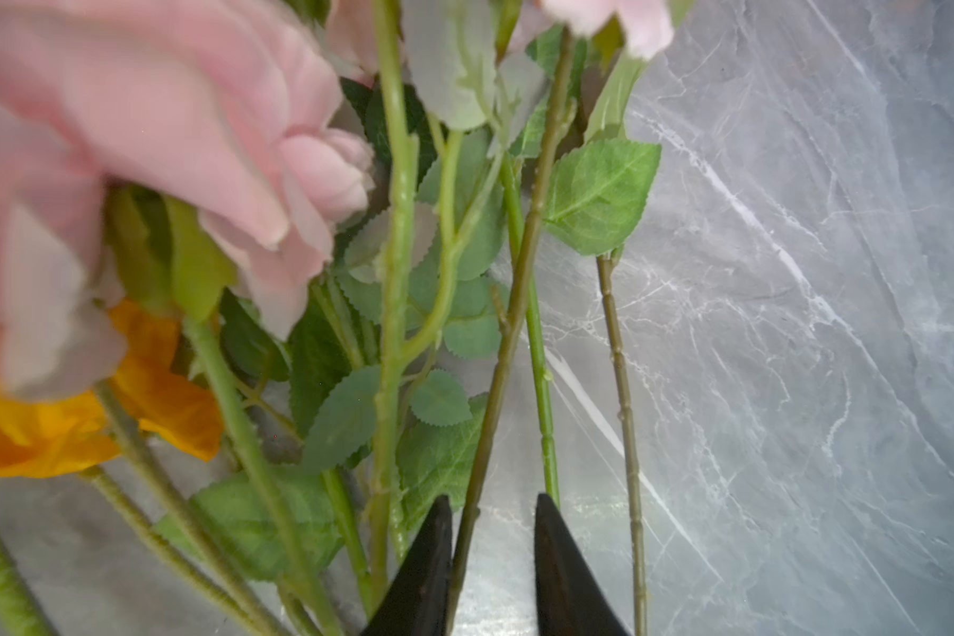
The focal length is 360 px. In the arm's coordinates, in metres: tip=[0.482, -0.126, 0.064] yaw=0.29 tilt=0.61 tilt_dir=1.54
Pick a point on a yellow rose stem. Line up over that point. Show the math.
Yellow rose stem: pixel (116, 420)
Where the gripper would land: (467, 469)
Offset right in the picture ≈ -0.095 m
Offset up in the picture ≈ 0.025 m
Picture right, in the arm's axes = (cos(yaw), sin(yaw)) = (cos(0.29), sin(0.29)) = (0.958, 0.286)
Picture up, in the arm's axes = (-sin(yaw), cos(yaw)) = (-0.286, 0.958)
Move = offset right × picture right + offset up × picture up = -0.095 × (0.958, 0.286) + 0.025 × (-0.286, 0.958) = (-0.098, -0.003) m
New position = tip + move = (0.482, -0.126) + (-0.098, -0.003) = (0.384, -0.129) m
Length of the move = √((-0.098)² + (-0.003)²) = 0.098 m
Lined up already (within 0.02 m)? 0.098 ≥ 0.02, so no
